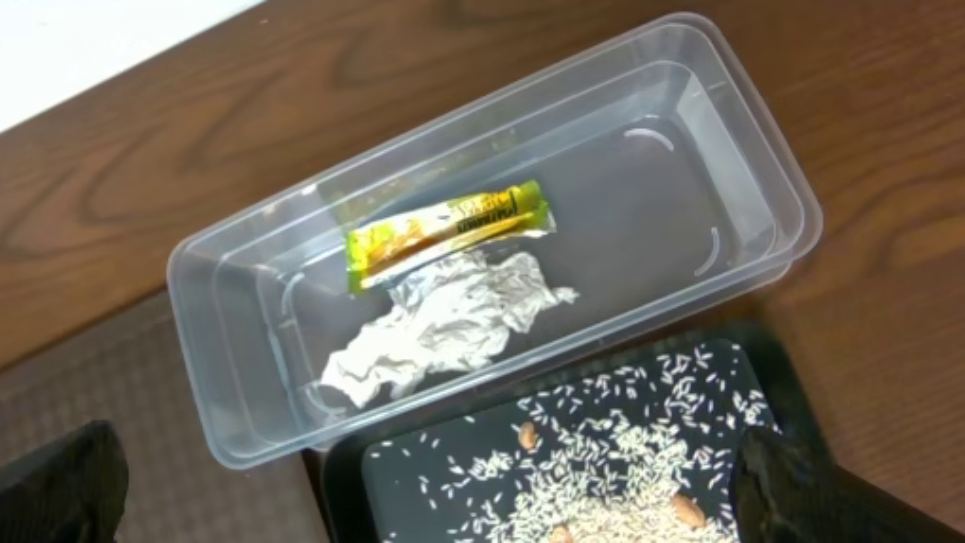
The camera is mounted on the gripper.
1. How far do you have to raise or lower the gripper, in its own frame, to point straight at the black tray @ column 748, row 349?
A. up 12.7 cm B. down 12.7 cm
B
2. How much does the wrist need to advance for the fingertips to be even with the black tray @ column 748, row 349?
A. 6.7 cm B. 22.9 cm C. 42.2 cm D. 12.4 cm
B
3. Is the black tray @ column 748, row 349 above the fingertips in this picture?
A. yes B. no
A
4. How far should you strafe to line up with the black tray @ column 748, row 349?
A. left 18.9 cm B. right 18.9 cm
B
